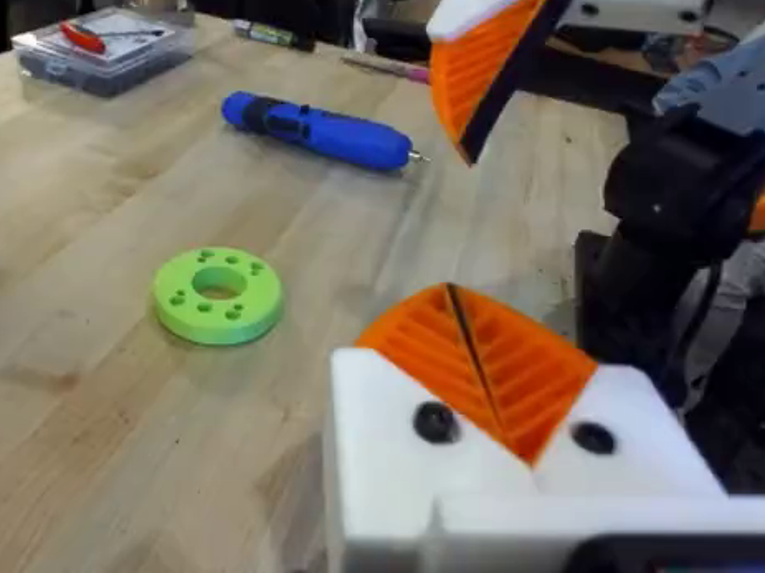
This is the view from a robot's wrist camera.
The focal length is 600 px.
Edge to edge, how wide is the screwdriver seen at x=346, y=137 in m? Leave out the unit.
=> 0.041
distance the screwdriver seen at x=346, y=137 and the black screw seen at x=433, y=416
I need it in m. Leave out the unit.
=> 0.519
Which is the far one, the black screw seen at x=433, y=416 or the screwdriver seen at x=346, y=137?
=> screwdriver
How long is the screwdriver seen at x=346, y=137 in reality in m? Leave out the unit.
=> 0.222
